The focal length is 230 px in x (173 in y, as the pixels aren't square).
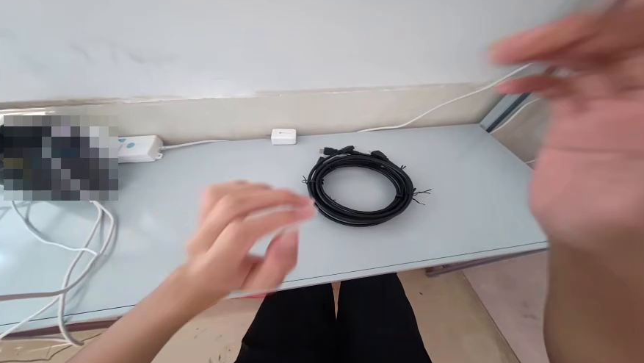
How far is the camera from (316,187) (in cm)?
39.6

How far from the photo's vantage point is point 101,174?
16.23 inches

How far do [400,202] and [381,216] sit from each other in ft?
0.139

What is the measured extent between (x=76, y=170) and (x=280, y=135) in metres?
0.369

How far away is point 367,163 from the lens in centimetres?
44.2

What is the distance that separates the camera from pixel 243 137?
1.684ft

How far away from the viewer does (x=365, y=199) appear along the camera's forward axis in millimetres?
397

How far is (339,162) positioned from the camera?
0.438 m

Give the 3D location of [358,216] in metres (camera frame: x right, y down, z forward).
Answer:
(0.059, 0.074, 0.380)

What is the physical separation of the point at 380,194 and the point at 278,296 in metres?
0.365

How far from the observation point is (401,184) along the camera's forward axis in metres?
0.407

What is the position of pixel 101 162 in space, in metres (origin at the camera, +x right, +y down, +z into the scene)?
(-0.392, -0.046, 0.411)

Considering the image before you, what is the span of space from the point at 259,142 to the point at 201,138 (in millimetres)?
124

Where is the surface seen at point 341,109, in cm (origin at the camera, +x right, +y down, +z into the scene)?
(4.4, -20.6, 49.4)

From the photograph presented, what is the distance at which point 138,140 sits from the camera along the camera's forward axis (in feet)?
1.537

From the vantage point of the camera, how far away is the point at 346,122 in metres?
0.521

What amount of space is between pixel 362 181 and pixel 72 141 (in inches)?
20.30
